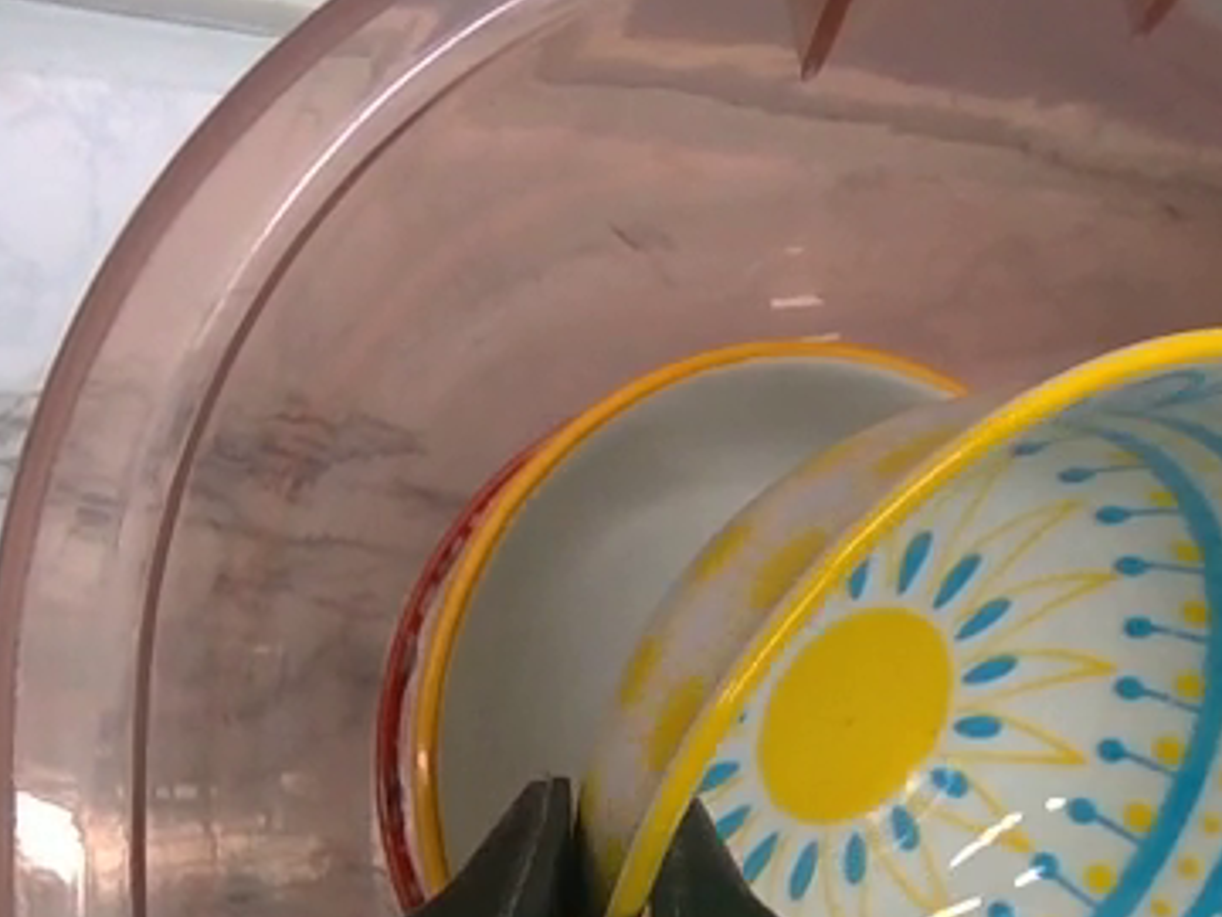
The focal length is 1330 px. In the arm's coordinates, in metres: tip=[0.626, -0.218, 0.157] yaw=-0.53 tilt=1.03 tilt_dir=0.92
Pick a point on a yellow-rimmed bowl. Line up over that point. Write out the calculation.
Yellow-rimmed bowl: pixel (1057, 694)
Going straight down, the gripper lands at: (614, 819)
Offset right in the image ~ 0.064 m
Offset up in the image ~ 0.017 m
Image right, in the arm's axes = (cos(yaw), sin(yaw)) = (cos(-0.53), sin(-0.53)) = (0.863, -0.506)
Image up, in the arm's axes = (-sin(yaw), cos(yaw)) = (0.506, 0.863)
Move = offset right * image right + offset up * image up = 0.064 * (0.863, -0.506) + 0.017 * (0.506, 0.863) = (0.064, -0.018) m
Goal = tip + move = (0.626, -0.218) + (0.064, -0.018) = (0.690, -0.236) m
Distance to move = sqrt(0.064**2 + (-0.018)**2) = 0.066 m
Lined up before moving (within 0.02 m)? 0.066 >= 0.02, so no
